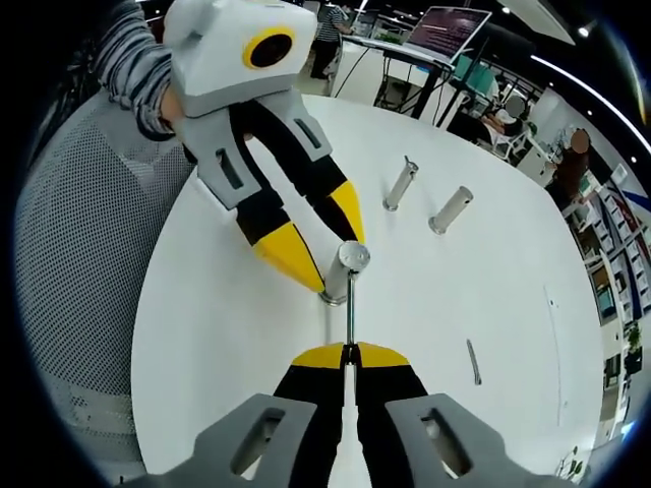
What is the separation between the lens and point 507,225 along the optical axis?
308 mm

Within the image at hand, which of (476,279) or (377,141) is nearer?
(476,279)

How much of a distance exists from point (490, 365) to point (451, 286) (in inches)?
4.22

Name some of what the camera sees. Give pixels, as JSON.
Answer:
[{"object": "thin cotter pin", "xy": [350, 310]}]

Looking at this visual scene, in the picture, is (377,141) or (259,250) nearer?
(259,250)

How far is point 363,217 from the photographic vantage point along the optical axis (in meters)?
0.23

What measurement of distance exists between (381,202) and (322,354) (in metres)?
0.20

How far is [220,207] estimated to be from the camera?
0.642ft

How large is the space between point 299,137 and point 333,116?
0.936 feet

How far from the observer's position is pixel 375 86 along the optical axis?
142.2 cm

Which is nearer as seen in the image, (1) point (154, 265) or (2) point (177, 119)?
(2) point (177, 119)

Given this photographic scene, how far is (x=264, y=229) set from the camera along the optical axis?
0.11 m

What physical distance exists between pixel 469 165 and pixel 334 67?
3444mm

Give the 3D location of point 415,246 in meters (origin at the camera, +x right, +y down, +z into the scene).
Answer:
(0.084, -0.002, 0.224)

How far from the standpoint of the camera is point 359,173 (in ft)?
0.88

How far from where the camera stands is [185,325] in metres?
0.13

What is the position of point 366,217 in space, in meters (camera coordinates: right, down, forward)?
(0.030, -0.034, 0.230)

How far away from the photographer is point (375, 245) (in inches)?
8.37
